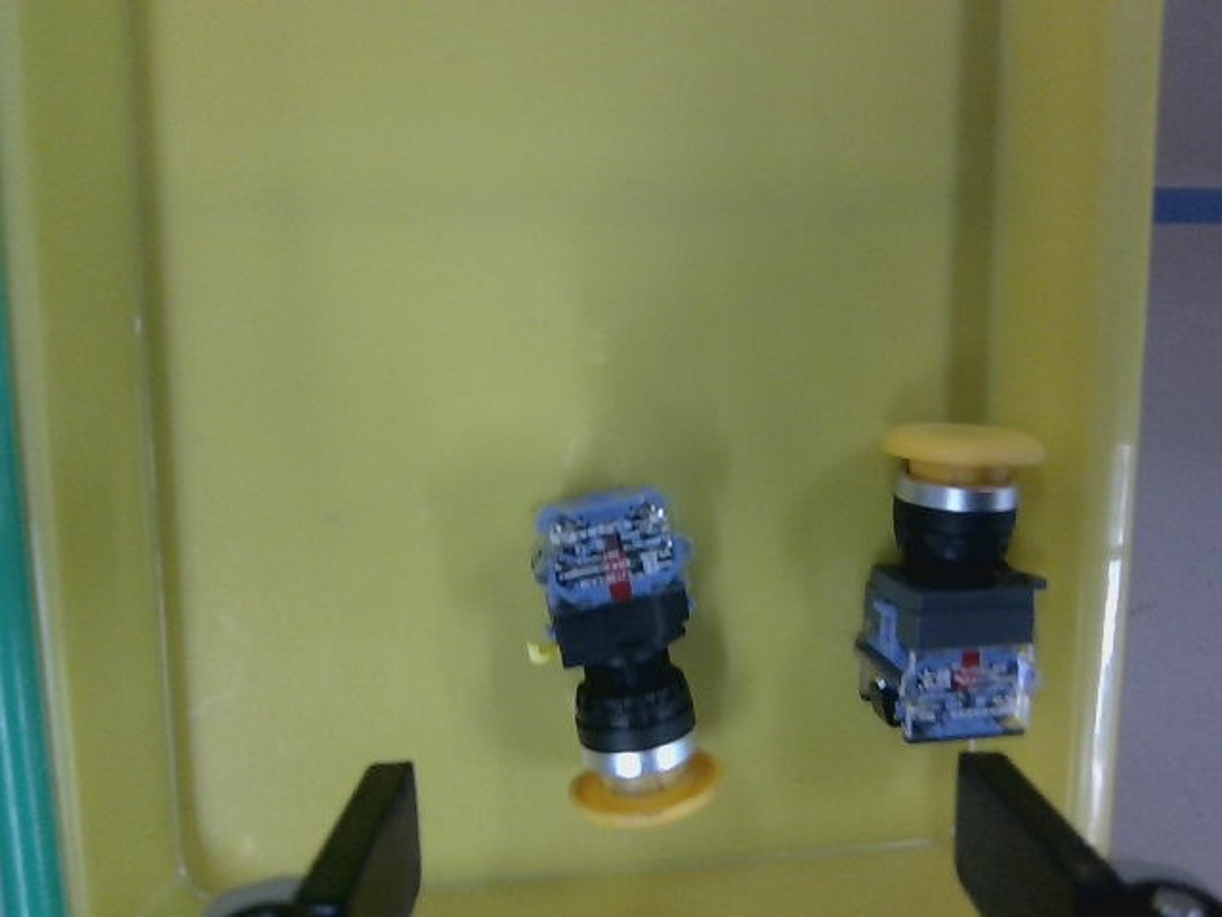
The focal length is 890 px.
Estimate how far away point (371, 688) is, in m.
0.23
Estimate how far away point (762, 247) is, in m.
0.23
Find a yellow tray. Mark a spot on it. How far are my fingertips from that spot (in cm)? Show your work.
Where the fingertips would meet: at (680, 778), depth ≈ 16.0 cm
Yellow tray: at (379, 277), depth ≈ 21.4 cm
Ahead = object depth − fingertip depth = 21.4 − 16.0 = 5.4 cm
Right of the fingertips ≈ -6.9 cm
Down from the fingertips ≈ -10.1 cm
Total distance = √(ahead² + right² + down²) = √(5.4² + (-6.9)² + (-10.1)²) = 13.4 cm
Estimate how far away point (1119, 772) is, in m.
0.26
